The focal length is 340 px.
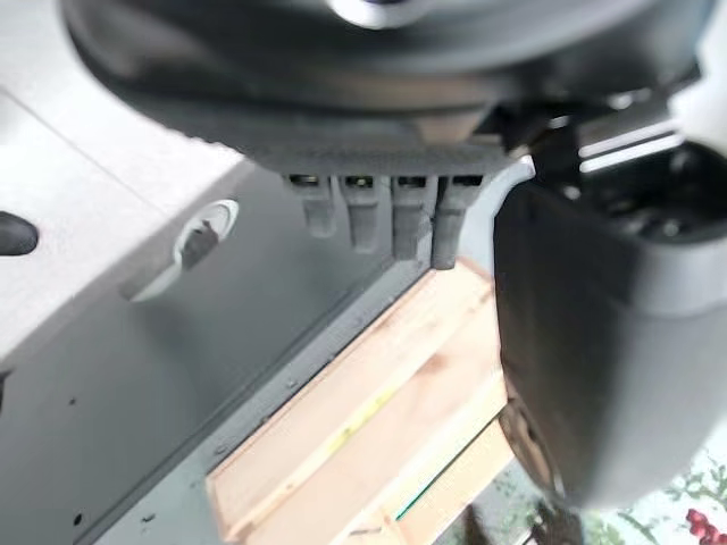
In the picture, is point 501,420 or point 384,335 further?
point 384,335

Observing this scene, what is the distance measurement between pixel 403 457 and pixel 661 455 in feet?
0.809

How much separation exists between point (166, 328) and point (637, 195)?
491mm

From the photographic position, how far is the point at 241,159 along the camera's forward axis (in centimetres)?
58.1

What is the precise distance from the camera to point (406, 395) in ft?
1.058

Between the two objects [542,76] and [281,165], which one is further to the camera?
[281,165]

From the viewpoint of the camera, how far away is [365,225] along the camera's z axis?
0.459ft

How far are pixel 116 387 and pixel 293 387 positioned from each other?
0.226 metres

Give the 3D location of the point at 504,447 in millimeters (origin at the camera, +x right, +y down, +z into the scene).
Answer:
(221, 293, 624)

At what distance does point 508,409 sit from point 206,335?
14.97 inches

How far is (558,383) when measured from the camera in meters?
0.078

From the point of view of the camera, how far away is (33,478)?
15.04 inches

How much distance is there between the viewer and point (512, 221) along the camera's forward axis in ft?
0.239

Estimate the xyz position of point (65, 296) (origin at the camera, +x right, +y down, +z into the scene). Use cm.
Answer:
(-49.7, 2.1, 55.1)

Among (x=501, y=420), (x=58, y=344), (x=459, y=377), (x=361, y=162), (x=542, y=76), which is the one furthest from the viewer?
(x=58, y=344)

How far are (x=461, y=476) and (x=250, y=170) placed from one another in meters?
0.644

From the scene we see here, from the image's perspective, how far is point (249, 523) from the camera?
0.312m

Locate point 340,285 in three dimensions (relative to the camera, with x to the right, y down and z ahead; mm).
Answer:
(-42, 2, 363)

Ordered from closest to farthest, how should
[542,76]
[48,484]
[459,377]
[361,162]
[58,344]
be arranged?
1. [542,76]
2. [361,162]
3. [459,377]
4. [48,484]
5. [58,344]

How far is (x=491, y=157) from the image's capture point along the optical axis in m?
0.071

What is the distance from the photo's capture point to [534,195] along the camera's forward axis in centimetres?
6.6

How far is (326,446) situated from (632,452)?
0.292 m

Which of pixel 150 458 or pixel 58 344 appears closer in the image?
pixel 150 458
